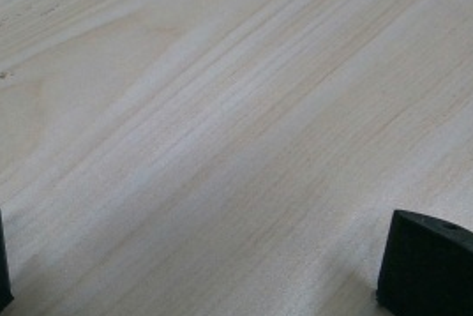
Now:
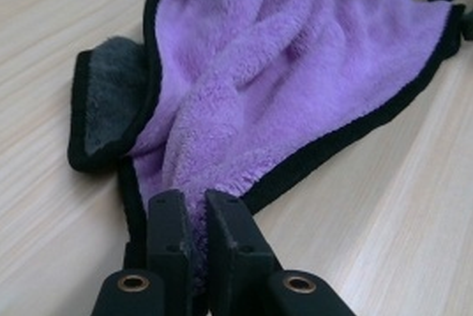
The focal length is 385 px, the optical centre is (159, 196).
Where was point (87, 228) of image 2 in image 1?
out of view
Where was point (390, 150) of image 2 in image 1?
out of view
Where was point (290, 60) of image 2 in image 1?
out of view
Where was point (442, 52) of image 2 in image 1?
out of view
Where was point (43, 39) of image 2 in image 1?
out of view
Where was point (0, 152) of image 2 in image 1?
out of view
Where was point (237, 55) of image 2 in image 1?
out of view
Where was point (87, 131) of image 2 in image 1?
out of view
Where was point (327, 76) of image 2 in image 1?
out of view
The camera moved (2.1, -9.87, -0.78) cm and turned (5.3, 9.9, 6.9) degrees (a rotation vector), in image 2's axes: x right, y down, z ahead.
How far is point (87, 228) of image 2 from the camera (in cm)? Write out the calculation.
In image 1: out of view, so can't triangulate
Depth ~ 17.7 cm
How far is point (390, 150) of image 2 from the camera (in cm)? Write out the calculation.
In image 1: out of view, so can't triangulate
Depth ~ 22.1 cm
